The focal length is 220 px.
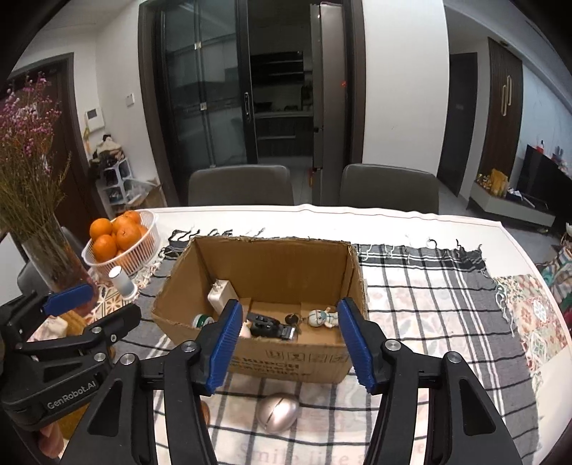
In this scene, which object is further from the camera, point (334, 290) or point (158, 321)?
point (334, 290)

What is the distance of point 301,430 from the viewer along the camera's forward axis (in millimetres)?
219

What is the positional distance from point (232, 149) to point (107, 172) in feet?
3.617

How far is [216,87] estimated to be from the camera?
116.7 centimetres

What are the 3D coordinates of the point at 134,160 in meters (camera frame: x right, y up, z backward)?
(-1.312, 0.728, -1.426)

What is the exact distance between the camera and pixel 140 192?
1.439 m

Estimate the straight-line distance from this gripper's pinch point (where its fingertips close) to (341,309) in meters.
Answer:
0.030

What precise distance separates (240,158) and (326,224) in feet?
3.946

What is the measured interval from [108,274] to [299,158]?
3.244 metres

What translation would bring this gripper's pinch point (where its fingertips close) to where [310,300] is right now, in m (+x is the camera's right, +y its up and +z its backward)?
(0.036, -0.057, -0.239)

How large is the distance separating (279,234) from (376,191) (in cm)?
36.3

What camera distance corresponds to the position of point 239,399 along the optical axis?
256 millimetres

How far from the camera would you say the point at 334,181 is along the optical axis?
167.9cm

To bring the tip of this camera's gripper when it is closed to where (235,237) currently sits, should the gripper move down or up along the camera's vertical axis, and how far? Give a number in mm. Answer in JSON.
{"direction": "up", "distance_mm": 49}

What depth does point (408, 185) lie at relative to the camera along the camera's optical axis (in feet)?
2.143

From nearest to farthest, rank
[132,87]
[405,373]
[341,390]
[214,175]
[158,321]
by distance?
[405,373]
[158,321]
[341,390]
[214,175]
[132,87]

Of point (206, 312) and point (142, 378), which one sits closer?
point (142, 378)

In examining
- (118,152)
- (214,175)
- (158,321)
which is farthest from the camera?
(118,152)

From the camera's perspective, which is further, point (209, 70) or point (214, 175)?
point (209, 70)

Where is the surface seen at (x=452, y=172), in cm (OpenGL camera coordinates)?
(233.1, 105.5, -239.5)

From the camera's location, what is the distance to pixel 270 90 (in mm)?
2801

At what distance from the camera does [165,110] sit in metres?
1.266

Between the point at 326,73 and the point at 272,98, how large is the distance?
2144 mm

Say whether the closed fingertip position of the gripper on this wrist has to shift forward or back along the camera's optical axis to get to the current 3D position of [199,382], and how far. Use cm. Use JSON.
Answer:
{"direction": "back", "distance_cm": 6.3}

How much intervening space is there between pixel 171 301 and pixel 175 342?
55 millimetres

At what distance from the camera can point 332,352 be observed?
0.184 m

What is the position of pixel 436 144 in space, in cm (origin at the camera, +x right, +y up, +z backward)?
(101.0, 69.6, -114.5)
